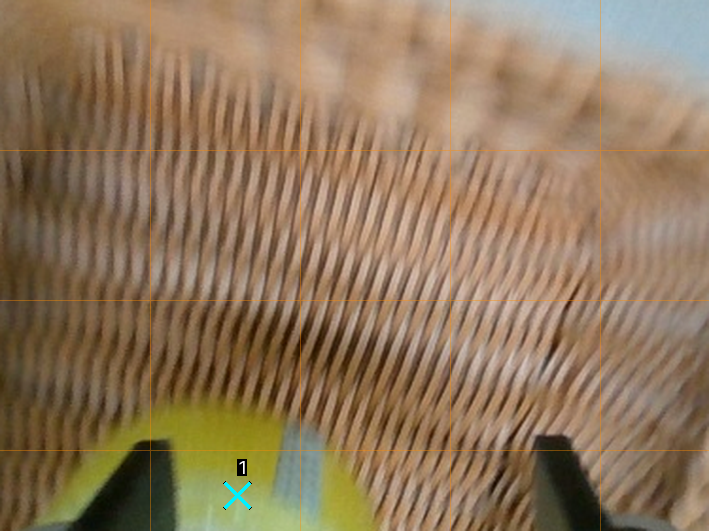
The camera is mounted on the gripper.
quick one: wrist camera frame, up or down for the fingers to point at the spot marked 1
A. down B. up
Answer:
A.
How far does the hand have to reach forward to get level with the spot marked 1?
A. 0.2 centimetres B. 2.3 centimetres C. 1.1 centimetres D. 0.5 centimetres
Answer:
B.
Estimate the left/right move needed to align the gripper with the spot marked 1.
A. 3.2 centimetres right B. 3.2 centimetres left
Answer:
B.
